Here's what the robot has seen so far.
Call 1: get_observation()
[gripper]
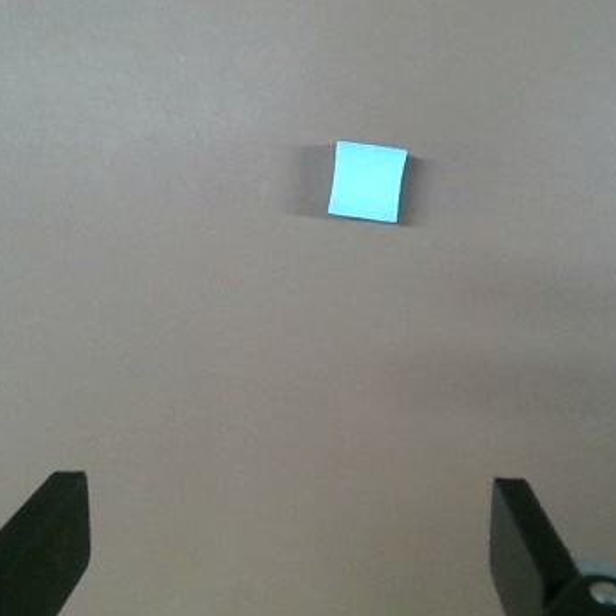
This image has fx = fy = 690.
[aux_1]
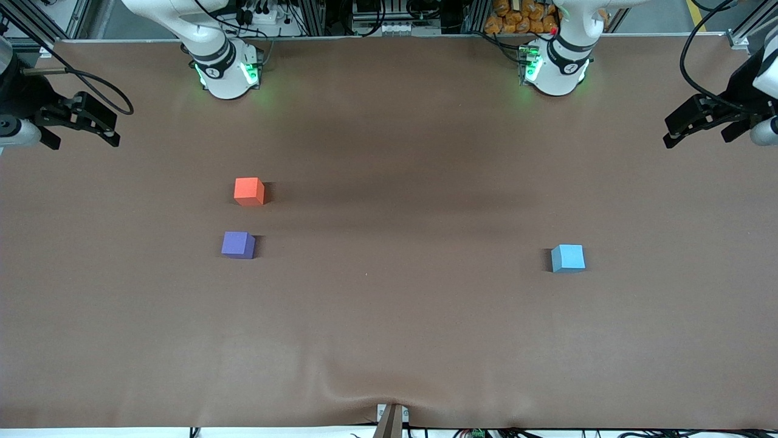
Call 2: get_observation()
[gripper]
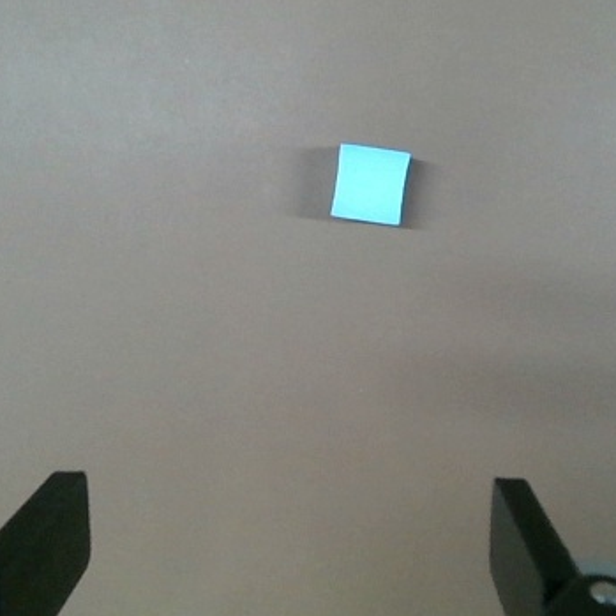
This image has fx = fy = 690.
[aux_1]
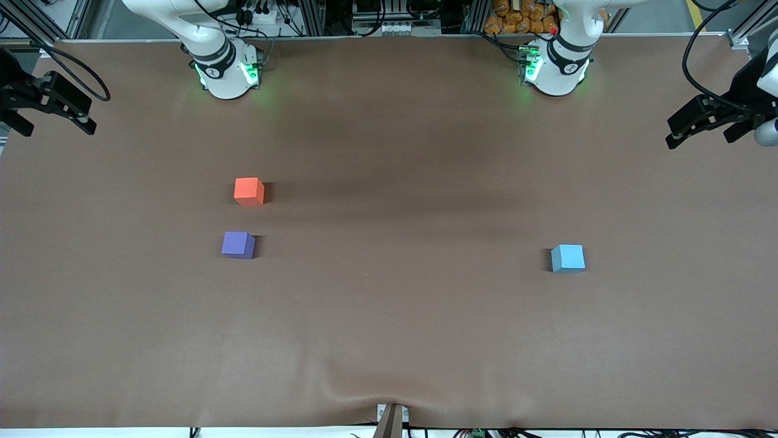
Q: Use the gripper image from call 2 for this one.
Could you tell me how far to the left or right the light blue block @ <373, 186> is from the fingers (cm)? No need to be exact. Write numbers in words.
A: right four centimetres
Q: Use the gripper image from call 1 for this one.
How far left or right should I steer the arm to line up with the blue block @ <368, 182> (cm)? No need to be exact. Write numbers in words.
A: right four centimetres
